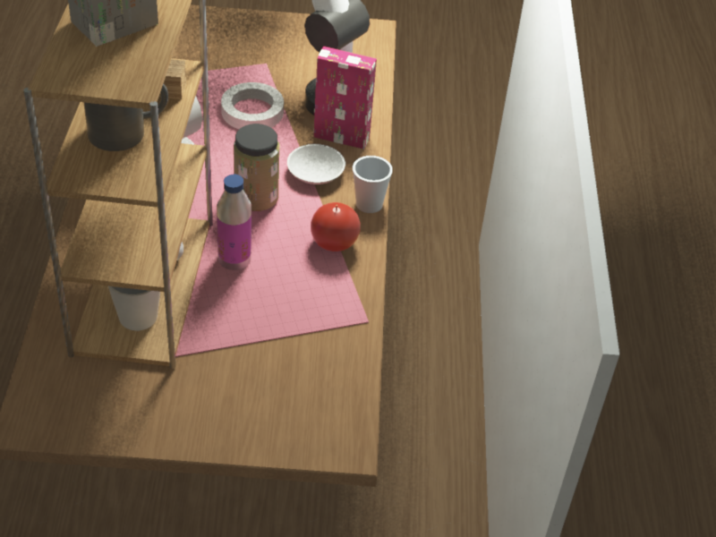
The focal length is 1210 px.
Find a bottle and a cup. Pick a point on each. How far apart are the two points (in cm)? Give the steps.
Bottle: pixel (234, 225), depth ≈ 185.5 cm
Cup: pixel (370, 183), depth ≈ 198.1 cm
Gap across the image ≈ 22.3 cm
Depth gap = 198.1 - 185.5 = 12.6 cm
Total distance = √(gap across the image² + depth gap²) = √(22.3² + 12.6²) = 25.6 cm
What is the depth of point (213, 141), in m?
2.143
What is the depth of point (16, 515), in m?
2.301
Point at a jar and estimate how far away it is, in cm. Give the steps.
Location: (258, 164)
Edge pixels: (256, 123), (256, 210)
Span in pixels = 210 - 123 = 87 px
Real span ≈ 14.5 cm
Depth = focal length · real span / span in pixels = 1210 · 14.5 / 87 = 201.7 cm
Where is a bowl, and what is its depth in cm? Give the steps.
Location: (316, 164)
Edge pixels: (287, 164), (344, 164)
Span in pixels = 344 - 287 = 57 px
Real span ≈ 9.7 cm
Depth = focal length · real span / span in pixels = 1210 · 9.7 / 57 = 205.9 cm
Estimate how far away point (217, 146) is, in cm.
213.5
